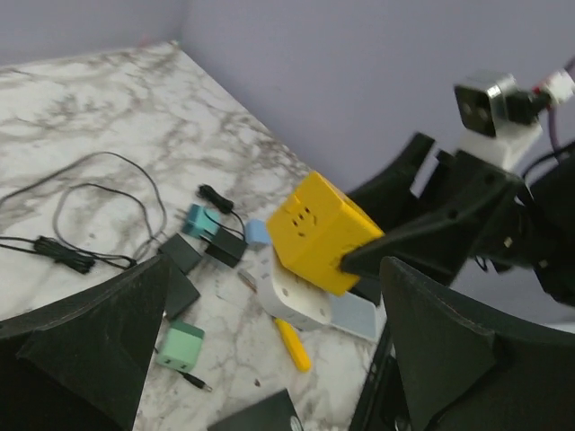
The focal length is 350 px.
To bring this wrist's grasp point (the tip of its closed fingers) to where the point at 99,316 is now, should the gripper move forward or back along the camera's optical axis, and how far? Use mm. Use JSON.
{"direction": "back", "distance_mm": 55}

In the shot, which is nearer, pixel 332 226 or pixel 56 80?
pixel 332 226

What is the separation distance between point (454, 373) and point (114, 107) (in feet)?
2.095

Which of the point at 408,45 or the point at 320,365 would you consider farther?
the point at 408,45

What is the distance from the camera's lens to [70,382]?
8.2 cm

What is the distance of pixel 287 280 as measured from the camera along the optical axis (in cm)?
24.7

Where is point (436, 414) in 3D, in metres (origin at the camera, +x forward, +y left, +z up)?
(0.093, -0.039, -0.052)

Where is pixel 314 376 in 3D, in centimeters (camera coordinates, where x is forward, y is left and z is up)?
(49.0, -3.3, -21.9)

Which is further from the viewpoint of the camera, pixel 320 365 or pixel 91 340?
pixel 320 365

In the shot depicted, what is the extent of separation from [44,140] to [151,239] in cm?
20.1

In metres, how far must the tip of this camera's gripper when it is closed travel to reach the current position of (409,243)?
0.127

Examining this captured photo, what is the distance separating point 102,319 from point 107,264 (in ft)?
1.231

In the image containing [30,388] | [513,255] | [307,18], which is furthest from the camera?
[307,18]

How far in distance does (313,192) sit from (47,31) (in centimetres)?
55.9

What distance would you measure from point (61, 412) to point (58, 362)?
1.2 centimetres

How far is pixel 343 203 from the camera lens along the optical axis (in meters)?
0.224

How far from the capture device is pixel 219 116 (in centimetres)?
71.9

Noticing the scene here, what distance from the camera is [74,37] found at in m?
0.584

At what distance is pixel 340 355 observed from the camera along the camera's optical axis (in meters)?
0.536

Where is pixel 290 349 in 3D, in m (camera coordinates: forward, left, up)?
(0.485, 0.000, -0.179)

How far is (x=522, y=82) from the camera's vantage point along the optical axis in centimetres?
56.8

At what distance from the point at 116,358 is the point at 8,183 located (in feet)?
1.429

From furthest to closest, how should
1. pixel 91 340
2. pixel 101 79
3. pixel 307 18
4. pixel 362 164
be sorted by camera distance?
pixel 362 164 > pixel 307 18 > pixel 101 79 > pixel 91 340

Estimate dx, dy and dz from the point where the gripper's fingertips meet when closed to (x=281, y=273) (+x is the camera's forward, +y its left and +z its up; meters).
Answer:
(0.098, -0.001, -0.019)

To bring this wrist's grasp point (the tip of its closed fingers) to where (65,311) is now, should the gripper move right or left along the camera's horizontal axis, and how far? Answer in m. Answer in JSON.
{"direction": "left", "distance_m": 0.050}

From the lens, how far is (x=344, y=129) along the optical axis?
0.742m

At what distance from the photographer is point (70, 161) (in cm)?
48.1
